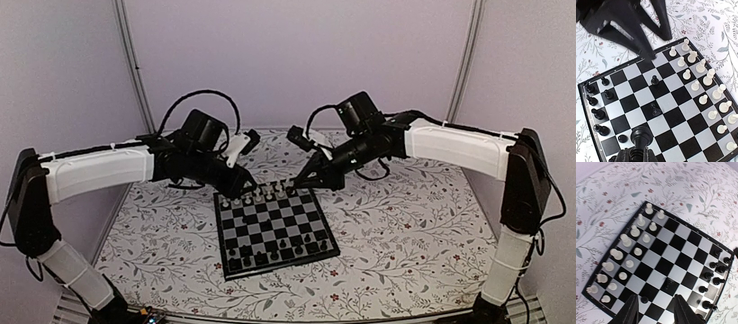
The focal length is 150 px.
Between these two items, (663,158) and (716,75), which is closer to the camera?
(663,158)

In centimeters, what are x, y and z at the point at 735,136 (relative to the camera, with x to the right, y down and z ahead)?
(15.1, 10.3, 24.8)

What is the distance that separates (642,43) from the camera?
136 mm

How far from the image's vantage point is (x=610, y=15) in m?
0.108

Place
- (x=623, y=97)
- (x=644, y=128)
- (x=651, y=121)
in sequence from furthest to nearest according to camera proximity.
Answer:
(x=623, y=97) > (x=651, y=121) > (x=644, y=128)

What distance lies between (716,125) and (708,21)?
29.6 cm

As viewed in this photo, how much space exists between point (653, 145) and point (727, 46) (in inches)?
11.86

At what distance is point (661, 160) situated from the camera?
236 mm

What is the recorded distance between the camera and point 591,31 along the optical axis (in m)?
0.143

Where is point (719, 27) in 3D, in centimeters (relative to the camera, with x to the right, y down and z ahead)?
(18.4, -15.1, 39.6)

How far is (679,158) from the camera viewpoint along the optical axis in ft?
0.776

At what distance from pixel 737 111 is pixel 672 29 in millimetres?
261

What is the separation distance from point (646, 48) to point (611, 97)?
6.96 inches

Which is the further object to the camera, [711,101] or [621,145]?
[711,101]

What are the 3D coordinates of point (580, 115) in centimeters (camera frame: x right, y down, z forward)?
(-16.3, 7.6, 29.0)

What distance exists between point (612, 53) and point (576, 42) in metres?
0.133

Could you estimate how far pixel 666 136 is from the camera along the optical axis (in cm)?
25.5

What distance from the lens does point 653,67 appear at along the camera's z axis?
32.0 cm

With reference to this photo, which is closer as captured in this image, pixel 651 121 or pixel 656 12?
pixel 656 12

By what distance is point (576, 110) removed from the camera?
11.58 inches

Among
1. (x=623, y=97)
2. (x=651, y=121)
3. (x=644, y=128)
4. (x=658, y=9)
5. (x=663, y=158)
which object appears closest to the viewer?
(x=644, y=128)

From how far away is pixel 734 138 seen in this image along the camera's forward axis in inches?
9.70

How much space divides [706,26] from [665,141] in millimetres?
322
